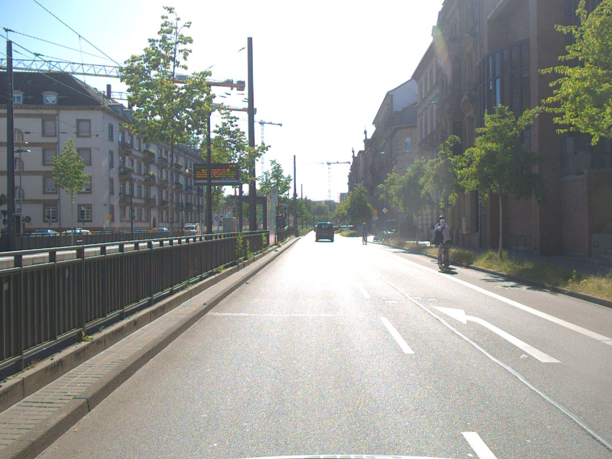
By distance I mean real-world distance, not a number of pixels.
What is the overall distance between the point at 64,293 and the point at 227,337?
2797 millimetres

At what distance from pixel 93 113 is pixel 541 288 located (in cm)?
6710

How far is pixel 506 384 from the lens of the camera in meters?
6.17

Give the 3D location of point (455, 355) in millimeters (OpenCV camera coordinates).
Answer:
(1819, 1456, 7467)

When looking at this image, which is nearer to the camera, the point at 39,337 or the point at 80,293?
the point at 39,337

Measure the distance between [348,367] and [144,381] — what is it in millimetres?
2174

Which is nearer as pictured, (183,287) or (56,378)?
(56,378)

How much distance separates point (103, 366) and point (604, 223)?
835 inches

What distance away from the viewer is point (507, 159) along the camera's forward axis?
2339 centimetres

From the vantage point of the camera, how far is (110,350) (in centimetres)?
701

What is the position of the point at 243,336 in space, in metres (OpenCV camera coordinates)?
(-0.85, 1.40, 8.53)

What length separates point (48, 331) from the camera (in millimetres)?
5664

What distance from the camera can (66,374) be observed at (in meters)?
5.78

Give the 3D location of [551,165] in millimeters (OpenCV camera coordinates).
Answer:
(10903, -2724, 27184)

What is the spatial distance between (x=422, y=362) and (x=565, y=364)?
1669 mm

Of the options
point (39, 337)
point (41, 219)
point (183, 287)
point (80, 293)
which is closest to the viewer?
point (39, 337)

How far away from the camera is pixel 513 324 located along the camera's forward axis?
10.00 meters

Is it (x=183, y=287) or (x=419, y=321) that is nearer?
(x=419, y=321)

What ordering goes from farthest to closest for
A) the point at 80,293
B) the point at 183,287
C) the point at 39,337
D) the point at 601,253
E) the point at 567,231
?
the point at 567,231, the point at 601,253, the point at 183,287, the point at 80,293, the point at 39,337

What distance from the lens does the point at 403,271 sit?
21084 mm

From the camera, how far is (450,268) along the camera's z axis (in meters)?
23.2

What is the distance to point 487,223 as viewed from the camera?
3722 centimetres

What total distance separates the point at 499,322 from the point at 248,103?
68.1 ft
